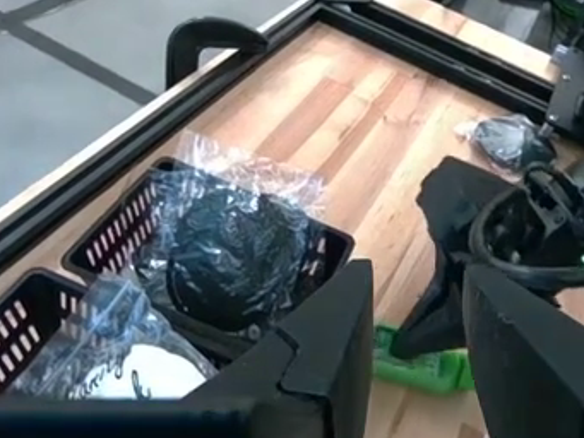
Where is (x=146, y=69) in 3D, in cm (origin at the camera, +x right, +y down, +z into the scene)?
(-50.8, -53.4, 203.5)

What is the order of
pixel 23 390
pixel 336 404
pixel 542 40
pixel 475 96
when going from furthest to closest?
1. pixel 542 40
2. pixel 475 96
3. pixel 23 390
4. pixel 336 404

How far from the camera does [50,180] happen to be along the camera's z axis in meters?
0.444

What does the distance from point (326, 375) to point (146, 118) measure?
467 millimetres

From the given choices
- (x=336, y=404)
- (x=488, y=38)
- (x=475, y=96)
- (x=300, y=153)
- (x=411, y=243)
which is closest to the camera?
(x=336, y=404)

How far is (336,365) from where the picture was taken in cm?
6.6

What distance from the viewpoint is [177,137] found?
0.514 metres

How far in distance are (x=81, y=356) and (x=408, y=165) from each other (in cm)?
34.0

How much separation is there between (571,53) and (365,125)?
0.362 metres

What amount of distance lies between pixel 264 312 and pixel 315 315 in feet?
1.010

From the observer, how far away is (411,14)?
2.419ft

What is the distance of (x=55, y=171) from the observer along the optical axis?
0.454m

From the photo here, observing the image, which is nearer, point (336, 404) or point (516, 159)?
point (336, 404)

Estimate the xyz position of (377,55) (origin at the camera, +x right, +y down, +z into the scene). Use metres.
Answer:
(0.106, -0.201, 0.665)

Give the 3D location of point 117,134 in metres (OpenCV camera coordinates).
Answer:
(-0.144, -0.072, 0.486)

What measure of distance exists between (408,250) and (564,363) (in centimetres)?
41.1

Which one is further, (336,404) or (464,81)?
(464,81)

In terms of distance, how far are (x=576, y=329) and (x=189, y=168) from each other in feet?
1.116

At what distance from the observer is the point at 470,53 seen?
675mm

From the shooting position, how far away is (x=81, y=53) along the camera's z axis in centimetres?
203.2

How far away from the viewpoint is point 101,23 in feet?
7.171

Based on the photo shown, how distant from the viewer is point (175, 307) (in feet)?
1.274

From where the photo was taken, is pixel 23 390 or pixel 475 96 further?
pixel 475 96
